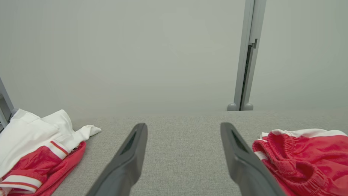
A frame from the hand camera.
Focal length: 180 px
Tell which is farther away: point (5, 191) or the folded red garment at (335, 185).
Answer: point (5, 191)
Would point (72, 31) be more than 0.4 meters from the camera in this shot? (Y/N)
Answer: Y.
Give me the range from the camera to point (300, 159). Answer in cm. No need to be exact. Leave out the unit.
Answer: 24
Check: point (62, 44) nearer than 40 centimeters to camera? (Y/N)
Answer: N.
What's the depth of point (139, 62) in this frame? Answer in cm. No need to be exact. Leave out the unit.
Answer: 75
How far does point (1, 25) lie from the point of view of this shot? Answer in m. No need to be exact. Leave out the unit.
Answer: 0.71
